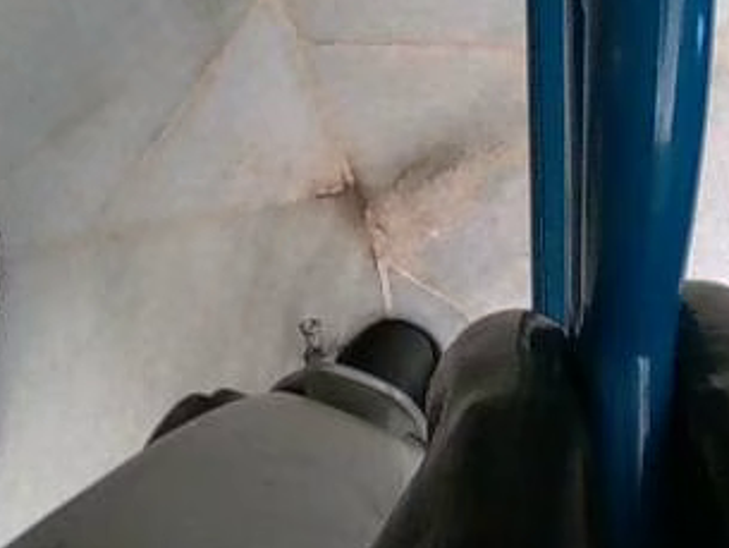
The distance between the lens and the point at (48, 285) is 65.3 centimeters.
The point at (531, 336) is at a depth of 7.8 centimeters.
The distance from the camera to the point at (672, 195) is 6.7 centimeters.
